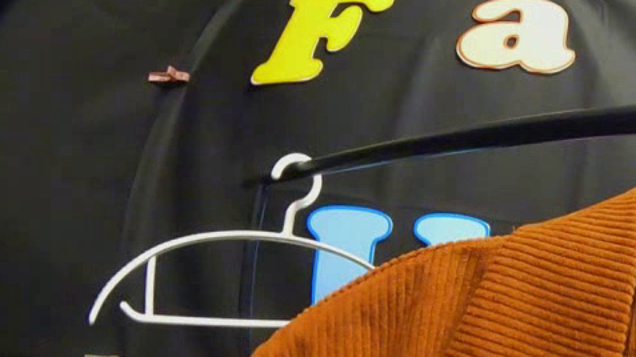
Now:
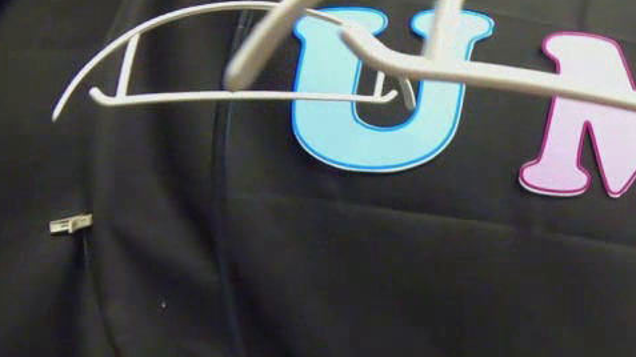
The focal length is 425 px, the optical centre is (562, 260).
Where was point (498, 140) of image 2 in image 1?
hidden
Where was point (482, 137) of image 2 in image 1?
hidden
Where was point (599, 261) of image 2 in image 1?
out of view
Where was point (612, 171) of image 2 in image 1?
out of view
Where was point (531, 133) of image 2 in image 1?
hidden
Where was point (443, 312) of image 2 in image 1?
out of view
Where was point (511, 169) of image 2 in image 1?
out of view
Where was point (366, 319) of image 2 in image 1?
out of view
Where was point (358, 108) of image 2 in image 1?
hidden
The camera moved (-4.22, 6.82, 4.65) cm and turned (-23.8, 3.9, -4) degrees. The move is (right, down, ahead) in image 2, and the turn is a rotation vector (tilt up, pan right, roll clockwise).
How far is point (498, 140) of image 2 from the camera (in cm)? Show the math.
In image 1: hidden, so can't triangulate
Depth ≈ 61.8 cm
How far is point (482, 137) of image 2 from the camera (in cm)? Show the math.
In image 1: hidden, so can't triangulate
Depth ≈ 61.3 cm
